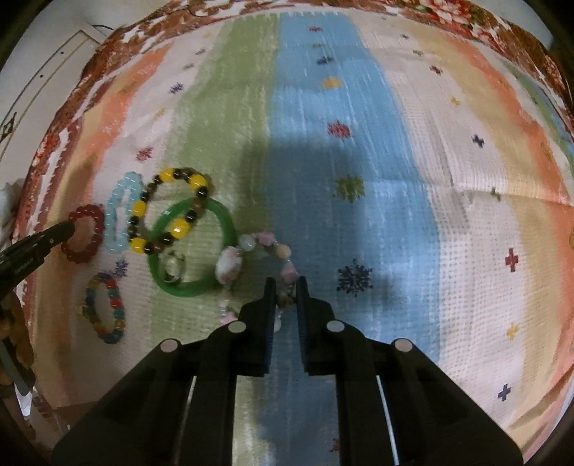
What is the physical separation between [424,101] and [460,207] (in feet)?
0.383

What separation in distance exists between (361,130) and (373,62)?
12.4 centimetres

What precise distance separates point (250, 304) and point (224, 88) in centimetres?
22.4

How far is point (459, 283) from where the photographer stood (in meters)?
0.113

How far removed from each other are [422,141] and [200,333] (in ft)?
0.734

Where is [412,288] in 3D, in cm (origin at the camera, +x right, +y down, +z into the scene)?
(7.9, 3.5, 11.9)

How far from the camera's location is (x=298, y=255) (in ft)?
0.449

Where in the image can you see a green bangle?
(230,222)

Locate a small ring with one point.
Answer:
(174, 267)

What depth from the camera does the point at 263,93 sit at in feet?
0.607

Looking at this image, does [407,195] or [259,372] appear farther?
[407,195]

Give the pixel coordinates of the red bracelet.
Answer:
(86,233)

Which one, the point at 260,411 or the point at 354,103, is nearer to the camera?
the point at 260,411

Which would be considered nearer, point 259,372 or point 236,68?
point 259,372

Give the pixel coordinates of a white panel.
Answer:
[43, 72]

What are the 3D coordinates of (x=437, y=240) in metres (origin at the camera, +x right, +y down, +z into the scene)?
(0.102, 0.006, 0.124)

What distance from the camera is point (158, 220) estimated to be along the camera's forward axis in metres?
0.158

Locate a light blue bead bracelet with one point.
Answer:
[120, 215]

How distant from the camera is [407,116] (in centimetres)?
15.6

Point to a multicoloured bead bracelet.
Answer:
(106, 308)

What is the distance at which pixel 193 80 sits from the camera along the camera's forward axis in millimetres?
217

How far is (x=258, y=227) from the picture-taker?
5.77 inches

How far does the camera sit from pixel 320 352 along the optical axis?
0.066 meters
